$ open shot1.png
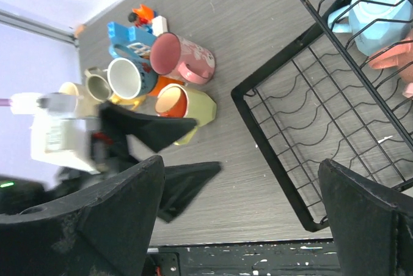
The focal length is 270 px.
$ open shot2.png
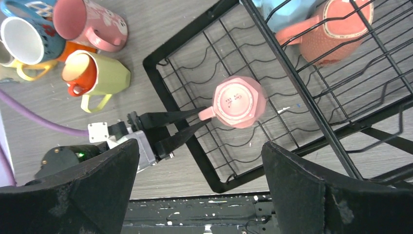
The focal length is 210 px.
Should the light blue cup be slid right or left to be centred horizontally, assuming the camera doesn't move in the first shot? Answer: left
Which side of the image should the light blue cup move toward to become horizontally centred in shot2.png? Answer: left
